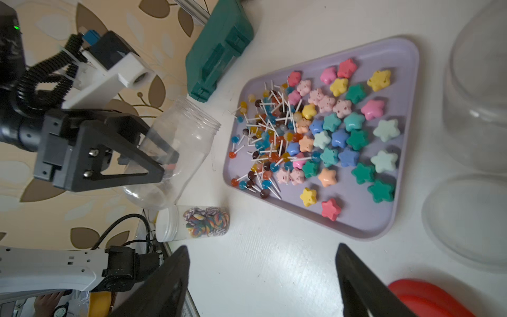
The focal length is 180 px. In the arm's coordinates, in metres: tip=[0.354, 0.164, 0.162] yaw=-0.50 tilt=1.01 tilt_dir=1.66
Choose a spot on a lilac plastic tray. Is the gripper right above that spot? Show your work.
Lilac plastic tray: pixel (365, 220)
Going straight down, the gripper lands at: (346, 237)
Gap right in the picture ≈ 0.019 m
Gap up in the picture ≈ 0.017 m
Picture right, in the arm's axes = (cos(yaw), sin(yaw)) = (cos(-0.50), sin(-0.50)) = (0.878, -0.479)
Picture up, in the arm's axes = (-sin(yaw), cos(yaw)) = (0.479, 0.878)
Move = gap right × picture right + gap up × picture up = 0.019 × (0.878, -0.479) + 0.017 × (0.479, 0.878) = (0.025, 0.006) m
New position = tip + move = (0.354, 0.164) + (0.025, 0.006) = (0.379, 0.170) m
Length of the move = √(0.025² + 0.006²) = 0.026 m
Lined up (within 0.02 m)? 0.026 ≥ 0.02, so no
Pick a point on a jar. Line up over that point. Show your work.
Jar: pixel (187, 129)
Going straight down, the gripper lands at: (346, 237)
Gap right in the picture ≈ -0.135 m
Gap up in the picture ≈ 0.119 m
Picture right, in the arm's axes = (cos(yaw), sin(yaw)) = (cos(-0.50), sin(-0.50)) = (0.878, -0.479)
Picture up, in the arm's axes = (-sin(yaw), cos(yaw)) = (0.479, 0.878)
Move = gap right × picture right + gap up × picture up = -0.135 × (0.878, -0.479) + 0.119 × (0.479, 0.878) = (-0.062, 0.169) m
New position = tip + move = (0.354, 0.164) + (-0.062, 0.169) = (0.292, 0.333) m
Length of the move = √((-0.062)² + 0.169²) = 0.180 m
Lined up before the move (within 0.02 m)? 0.180 ≥ 0.02, so no
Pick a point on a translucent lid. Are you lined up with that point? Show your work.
Translucent lid: pixel (465, 206)
Going straight down, the gripper lands at: (346, 237)
Gap right in the picture ≈ 0.097 m
Gap up in the picture ≈ 0.028 m
Picture right, in the arm's axes = (cos(yaw), sin(yaw)) = (cos(-0.50), sin(-0.50)) = (0.878, -0.479)
Picture up, in the arm's axes = (-sin(yaw), cos(yaw)) = (0.479, 0.878)
Move = gap right × picture right + gap up × picture up = 0.097 × (0.878, -0.479) + 0.028 × (0.479, 0.878) = (0.099, -0.022) m
New position = tip + move = (0.354, 0.164) + (0.099, -0.022) = (0.453, 0.142) m
Length of the move = √(0.099² + (-0.022)²) = 0.101 m
Lined up (within 0.02 m)? 0.101 ≥ 0.02, so no
